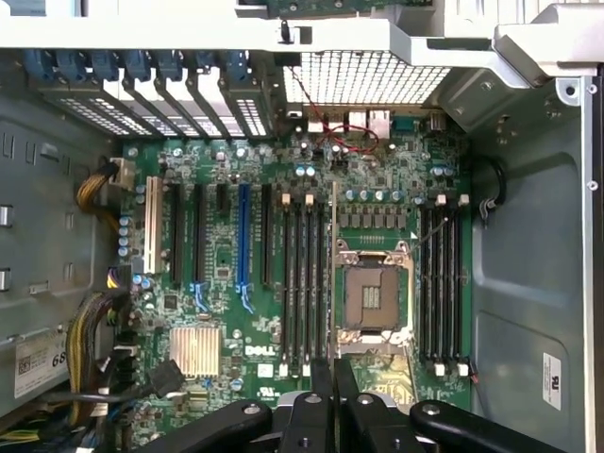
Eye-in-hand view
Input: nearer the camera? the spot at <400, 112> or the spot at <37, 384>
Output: The spot at <37, 384>
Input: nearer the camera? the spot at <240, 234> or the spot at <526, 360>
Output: The spot at <526, 360>
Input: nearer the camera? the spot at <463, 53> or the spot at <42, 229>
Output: The spot at <463, 53>
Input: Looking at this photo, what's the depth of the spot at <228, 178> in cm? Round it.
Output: 34 cm
